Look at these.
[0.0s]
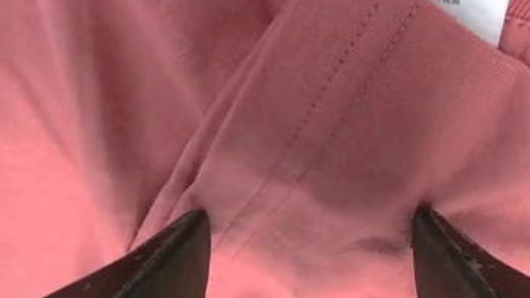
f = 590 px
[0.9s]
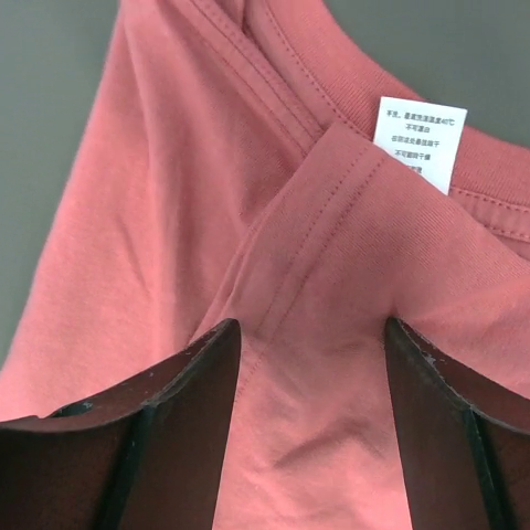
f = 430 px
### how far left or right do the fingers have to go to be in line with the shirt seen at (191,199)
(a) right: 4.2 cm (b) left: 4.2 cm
b

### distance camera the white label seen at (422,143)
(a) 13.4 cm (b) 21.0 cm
a

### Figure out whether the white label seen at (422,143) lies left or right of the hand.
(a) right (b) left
a

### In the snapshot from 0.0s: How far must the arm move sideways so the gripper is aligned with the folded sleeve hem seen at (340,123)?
right: 0.7 cm

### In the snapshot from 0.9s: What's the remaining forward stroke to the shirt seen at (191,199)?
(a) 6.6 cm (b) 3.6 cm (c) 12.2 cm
b

